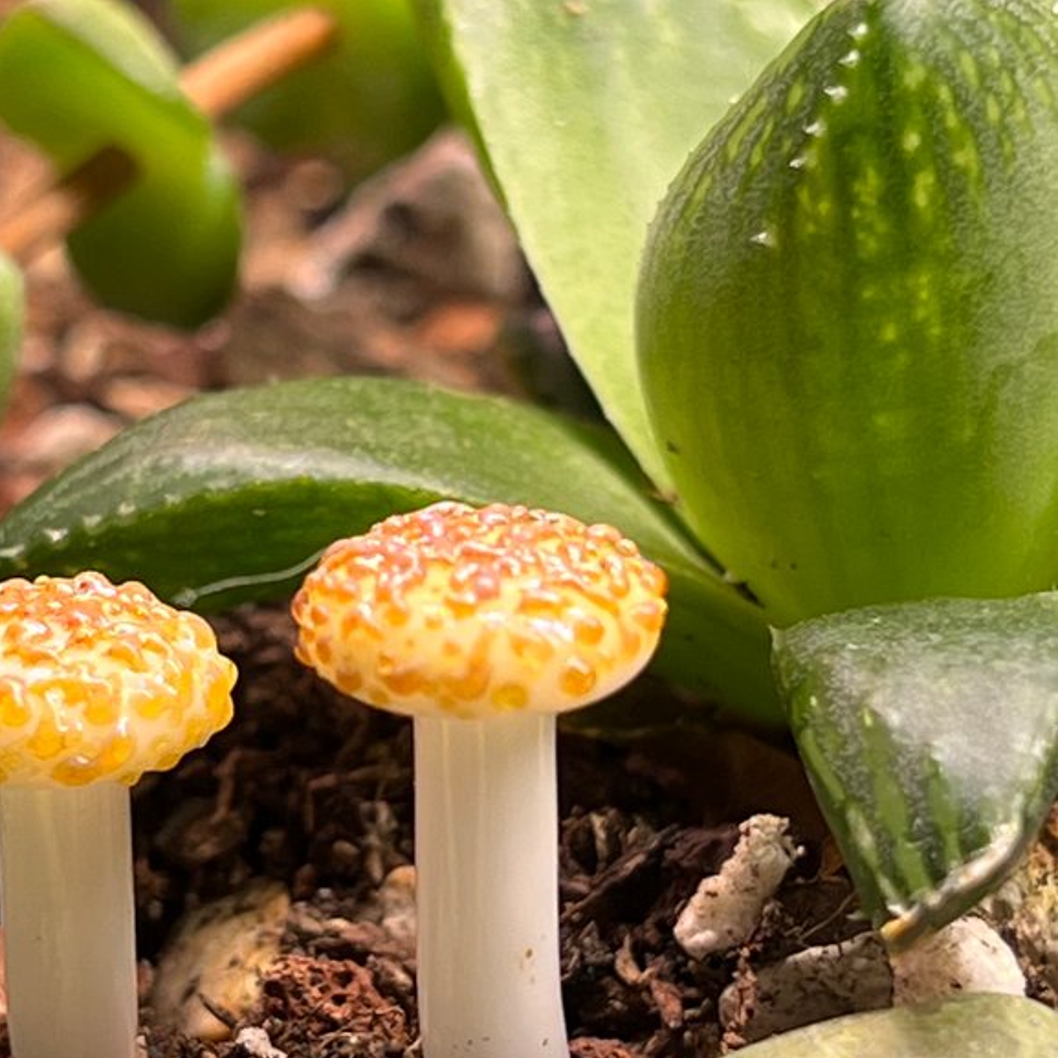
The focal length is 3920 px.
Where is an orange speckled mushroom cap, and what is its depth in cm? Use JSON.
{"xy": [479, 609], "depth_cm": 15.7}
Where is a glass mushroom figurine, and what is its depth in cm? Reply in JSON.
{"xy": [484, 763], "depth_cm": 16.5}
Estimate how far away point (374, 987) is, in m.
0.179
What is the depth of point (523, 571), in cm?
15.9
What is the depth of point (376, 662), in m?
0.157
